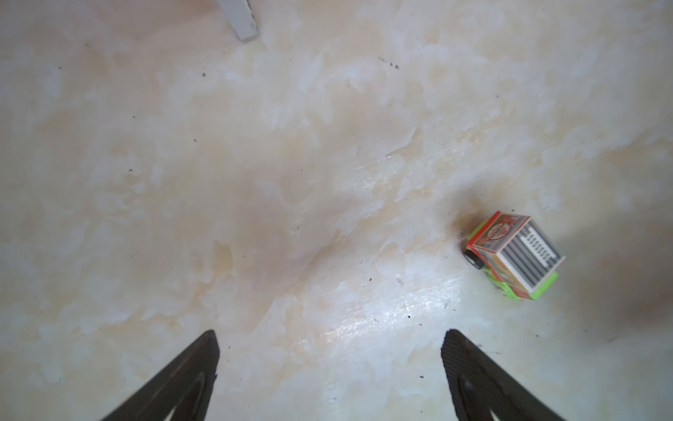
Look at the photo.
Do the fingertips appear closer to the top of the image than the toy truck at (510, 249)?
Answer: no
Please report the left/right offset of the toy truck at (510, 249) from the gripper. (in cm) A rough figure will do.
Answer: 10 cm right
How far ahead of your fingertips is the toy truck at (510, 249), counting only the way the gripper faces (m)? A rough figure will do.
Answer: 0.04 m
